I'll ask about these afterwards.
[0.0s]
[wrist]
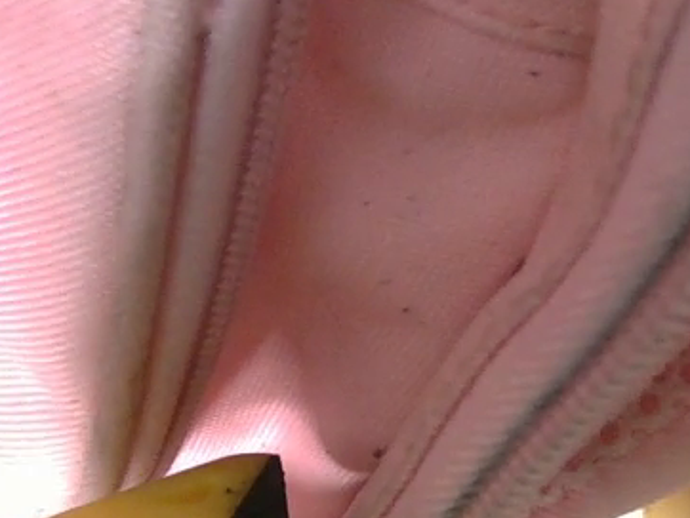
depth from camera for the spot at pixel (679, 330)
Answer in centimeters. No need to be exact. I'd estimate 7 cm.
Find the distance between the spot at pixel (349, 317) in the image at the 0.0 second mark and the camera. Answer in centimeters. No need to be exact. Roughly 9 cm from the viewpoint.
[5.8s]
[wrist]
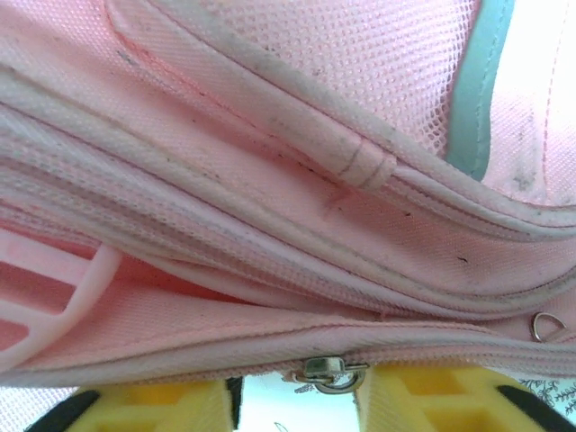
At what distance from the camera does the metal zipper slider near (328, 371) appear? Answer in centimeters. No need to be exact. It's roughly 7 cm from the lens.
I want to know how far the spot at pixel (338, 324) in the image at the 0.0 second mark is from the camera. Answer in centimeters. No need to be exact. Roughly 9 cm.
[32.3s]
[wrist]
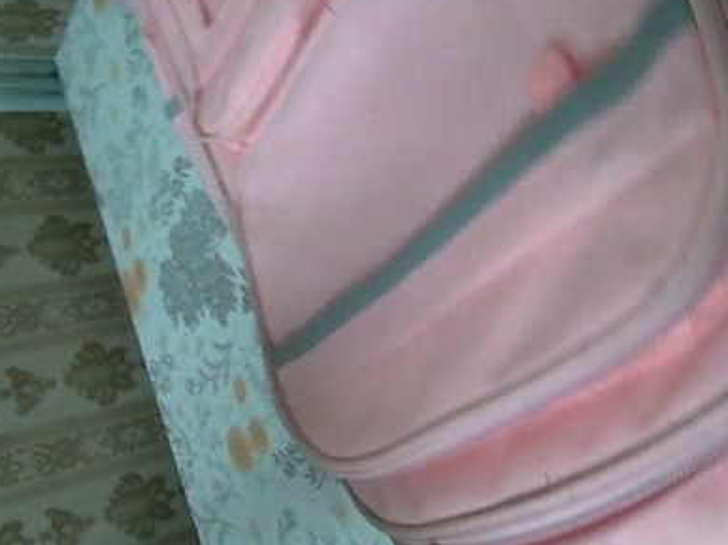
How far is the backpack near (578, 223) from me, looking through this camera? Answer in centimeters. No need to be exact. I'd estimate 18 cm.
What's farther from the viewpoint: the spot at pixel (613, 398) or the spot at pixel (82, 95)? It's the spot at pixel (82, 95).
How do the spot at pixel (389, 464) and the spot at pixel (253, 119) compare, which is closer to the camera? The spot at pixel (389, 464), by the look of it.
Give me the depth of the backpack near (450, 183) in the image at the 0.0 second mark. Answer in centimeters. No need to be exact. Approximately 8 cm.
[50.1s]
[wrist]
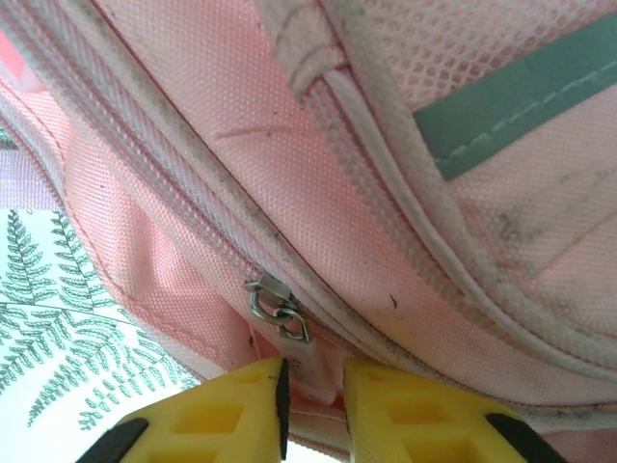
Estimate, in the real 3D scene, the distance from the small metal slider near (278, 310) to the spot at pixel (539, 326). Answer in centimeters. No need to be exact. The distance is about 5 cm.
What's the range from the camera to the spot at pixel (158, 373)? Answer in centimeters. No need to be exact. Estimated at 17 cm.
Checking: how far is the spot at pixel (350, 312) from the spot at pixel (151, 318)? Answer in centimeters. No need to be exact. ~5 cm
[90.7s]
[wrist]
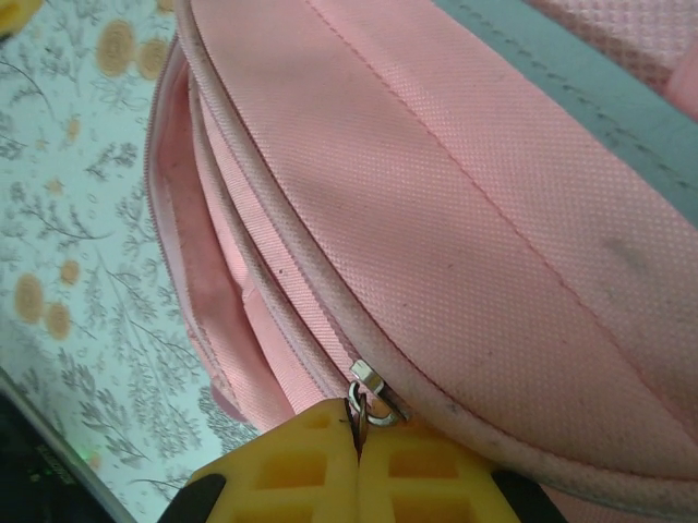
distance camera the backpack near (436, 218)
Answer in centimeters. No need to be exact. I'd say 7 cm.
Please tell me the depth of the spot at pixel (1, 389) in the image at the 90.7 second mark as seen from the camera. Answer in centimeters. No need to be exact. Roughly 33 cm.
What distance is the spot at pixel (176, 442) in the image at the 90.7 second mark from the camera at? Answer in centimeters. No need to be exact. Looks like 27 cm.
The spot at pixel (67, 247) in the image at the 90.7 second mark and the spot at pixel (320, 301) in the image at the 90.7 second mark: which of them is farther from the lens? My answer is the spot at pixel (67, 247) in the image at the 90.7 second mark.
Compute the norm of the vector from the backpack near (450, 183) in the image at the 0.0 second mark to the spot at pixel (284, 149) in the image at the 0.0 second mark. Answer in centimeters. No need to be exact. They're about 2 cm apart.
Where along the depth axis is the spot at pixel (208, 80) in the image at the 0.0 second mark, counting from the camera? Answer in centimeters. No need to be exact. 8 cm from the camera.
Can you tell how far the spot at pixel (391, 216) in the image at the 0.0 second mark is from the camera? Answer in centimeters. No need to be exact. About 9 cm from the camera.
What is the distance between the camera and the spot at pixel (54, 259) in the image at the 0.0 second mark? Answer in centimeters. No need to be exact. Estimated at 9 cm.
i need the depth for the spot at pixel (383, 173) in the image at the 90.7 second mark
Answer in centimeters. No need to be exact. 8 cm from the camera.
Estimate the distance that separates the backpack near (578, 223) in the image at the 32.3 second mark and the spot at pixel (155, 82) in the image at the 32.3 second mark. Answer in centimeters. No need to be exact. That's roughly 49 cm.
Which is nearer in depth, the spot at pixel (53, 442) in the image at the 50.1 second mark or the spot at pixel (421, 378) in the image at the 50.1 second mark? The spot at pixel (421, 378) in the image at the 50.1 second mark, it seems.
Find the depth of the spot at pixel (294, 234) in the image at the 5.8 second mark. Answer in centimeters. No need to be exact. That's 7 cm.
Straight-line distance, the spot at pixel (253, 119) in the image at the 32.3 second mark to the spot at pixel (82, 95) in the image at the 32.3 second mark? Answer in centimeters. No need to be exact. It's about 49 cm.
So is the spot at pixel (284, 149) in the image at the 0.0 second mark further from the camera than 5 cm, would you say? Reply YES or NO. YES
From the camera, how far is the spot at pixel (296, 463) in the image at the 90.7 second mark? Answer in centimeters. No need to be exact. 7 cm or so.
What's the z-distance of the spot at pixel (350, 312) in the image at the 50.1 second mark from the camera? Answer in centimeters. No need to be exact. About 8 cm.
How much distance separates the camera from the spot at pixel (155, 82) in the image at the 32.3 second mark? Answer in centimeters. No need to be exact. Maybe 60 cm.
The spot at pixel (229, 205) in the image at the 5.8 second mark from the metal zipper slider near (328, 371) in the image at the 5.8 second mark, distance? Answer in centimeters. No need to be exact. Around 4 cm, point to point.
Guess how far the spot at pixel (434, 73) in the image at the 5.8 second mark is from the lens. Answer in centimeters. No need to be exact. Roughly 8 cm.
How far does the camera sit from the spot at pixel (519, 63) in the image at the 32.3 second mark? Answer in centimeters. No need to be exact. 19 cm from the camera.
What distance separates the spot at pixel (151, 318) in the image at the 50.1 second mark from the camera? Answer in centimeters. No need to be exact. About 9 cm.
